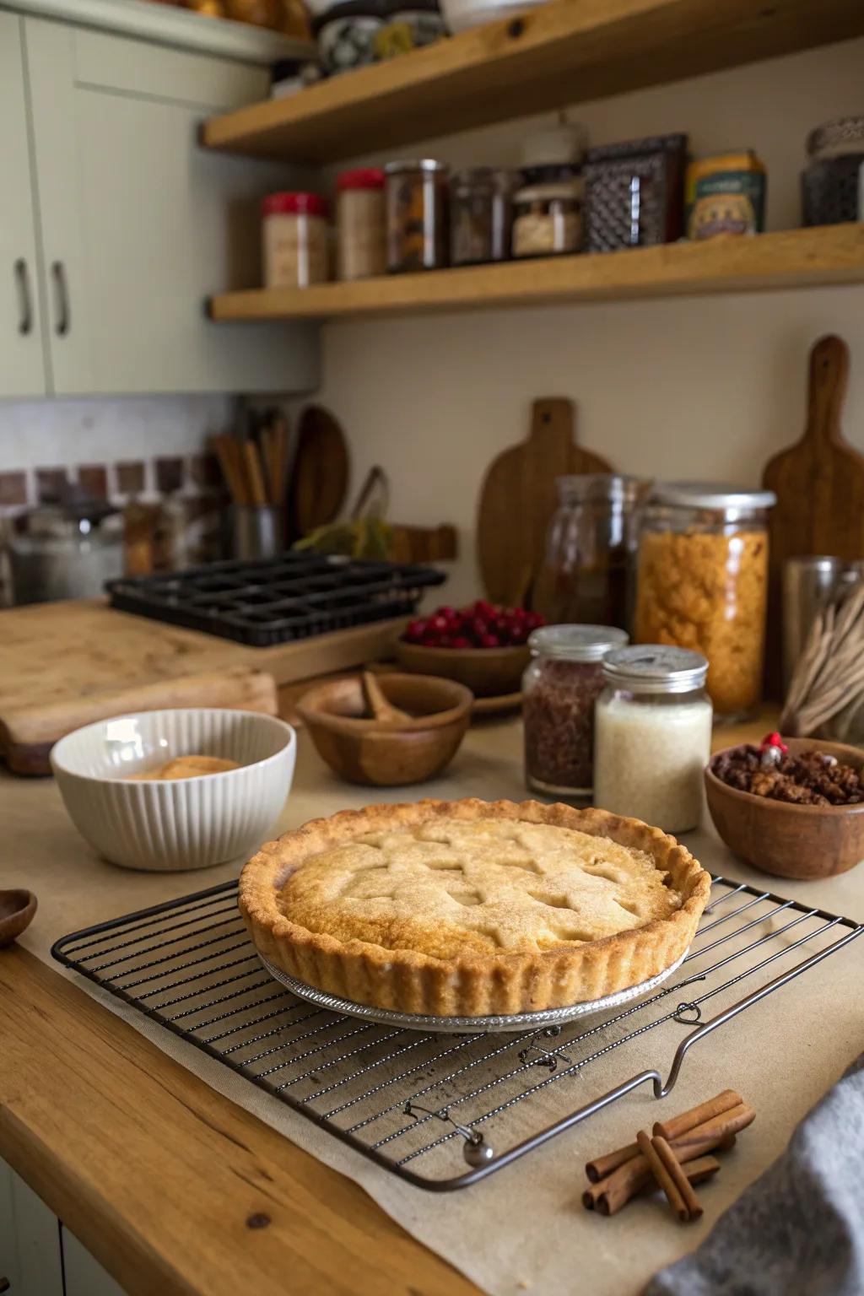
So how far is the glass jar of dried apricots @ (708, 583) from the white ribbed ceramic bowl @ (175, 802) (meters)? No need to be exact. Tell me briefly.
About 0.46 metres apart.
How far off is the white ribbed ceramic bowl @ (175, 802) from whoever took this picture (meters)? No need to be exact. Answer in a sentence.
I'd say 1.10 metres.
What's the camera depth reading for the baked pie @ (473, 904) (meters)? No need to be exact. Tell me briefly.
Around 0.99 metres.
